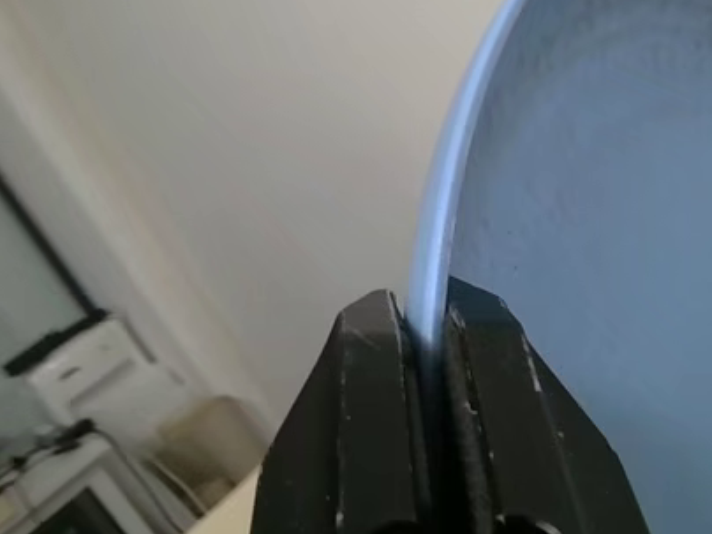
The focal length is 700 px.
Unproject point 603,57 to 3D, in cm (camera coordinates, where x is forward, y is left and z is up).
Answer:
(13.7, -4.8, 4.1)

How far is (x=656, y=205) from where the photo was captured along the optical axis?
14.4 cm

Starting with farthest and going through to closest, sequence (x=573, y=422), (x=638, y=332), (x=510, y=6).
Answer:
(x=638, y=332) → (x=510, y=6) → (x=573, y=422)

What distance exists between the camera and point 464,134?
0.088 m

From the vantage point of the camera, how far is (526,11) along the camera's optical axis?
11.1cm

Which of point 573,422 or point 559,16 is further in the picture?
point 559,16

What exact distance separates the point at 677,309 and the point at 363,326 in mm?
91

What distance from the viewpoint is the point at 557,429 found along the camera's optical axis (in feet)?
0.221

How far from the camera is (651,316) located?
0.138 meters

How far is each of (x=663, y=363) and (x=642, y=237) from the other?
1.00 inches

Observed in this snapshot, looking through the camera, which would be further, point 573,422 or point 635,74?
point 635,74

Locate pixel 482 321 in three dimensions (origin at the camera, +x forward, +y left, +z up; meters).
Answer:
(0.078, -0.014, -0.006)

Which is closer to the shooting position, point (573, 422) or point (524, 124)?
point (573, 422)

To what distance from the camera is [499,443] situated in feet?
0.213

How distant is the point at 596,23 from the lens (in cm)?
13.4

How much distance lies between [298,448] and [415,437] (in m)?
0.011

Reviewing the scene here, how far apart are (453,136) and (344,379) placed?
0.036m

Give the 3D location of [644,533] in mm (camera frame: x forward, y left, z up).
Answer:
(62, -26, -24)

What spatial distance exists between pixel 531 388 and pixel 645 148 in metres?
0.092

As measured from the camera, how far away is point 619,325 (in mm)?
133

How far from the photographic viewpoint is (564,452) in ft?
0.215

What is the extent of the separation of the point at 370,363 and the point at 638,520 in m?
0.029

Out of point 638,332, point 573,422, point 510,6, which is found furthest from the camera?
point 638,332
